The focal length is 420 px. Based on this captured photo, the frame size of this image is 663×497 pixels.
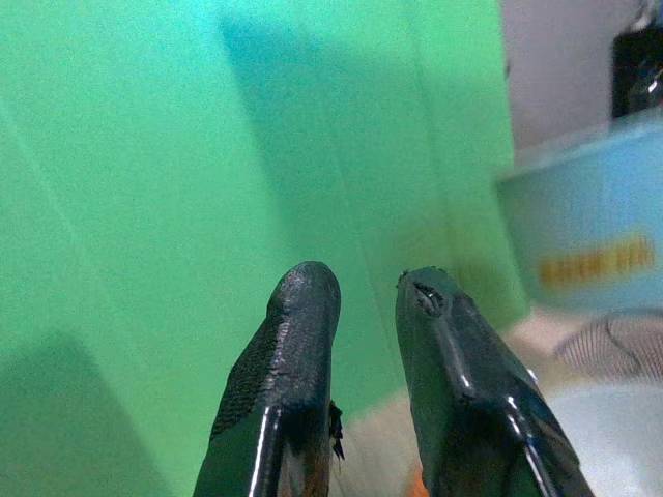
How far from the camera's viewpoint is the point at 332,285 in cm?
8.5

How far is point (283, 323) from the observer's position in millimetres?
68

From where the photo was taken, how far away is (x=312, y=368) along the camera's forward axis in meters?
0.06

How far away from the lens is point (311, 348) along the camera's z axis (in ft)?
0.21

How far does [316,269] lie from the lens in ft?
0.29

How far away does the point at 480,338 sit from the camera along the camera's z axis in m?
0.07

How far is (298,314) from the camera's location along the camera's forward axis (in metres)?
0.07

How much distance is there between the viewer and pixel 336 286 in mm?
90

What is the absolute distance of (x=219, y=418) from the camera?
0.06 meters
